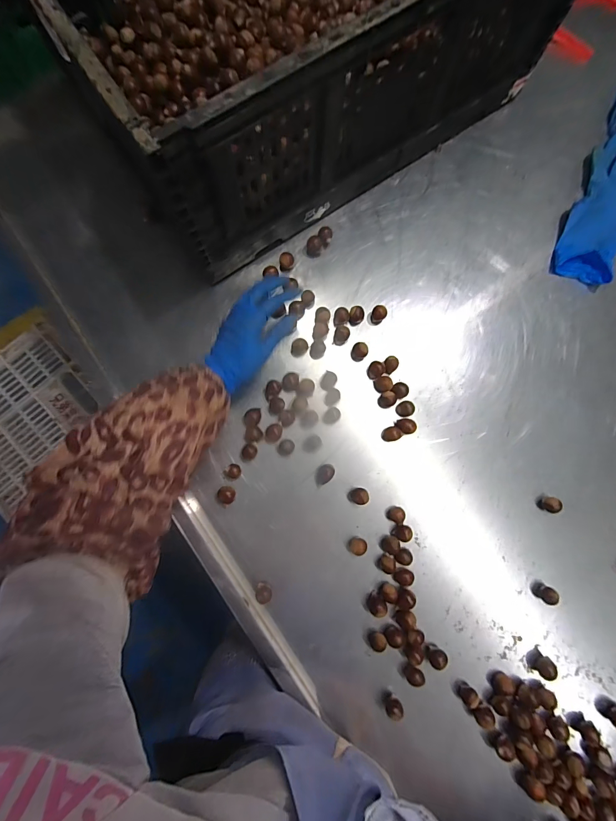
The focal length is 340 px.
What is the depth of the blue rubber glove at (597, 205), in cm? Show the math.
Edges: (615, 98), (585, 284)
Physical span ≈ 29.0 cm
Span in pixels = √((615 - 585)² + (284 - 98)²) = 188 px
Depth = focal length × physical span / span in pixels = 340 × 29.0 / 188 = 52.4 cm
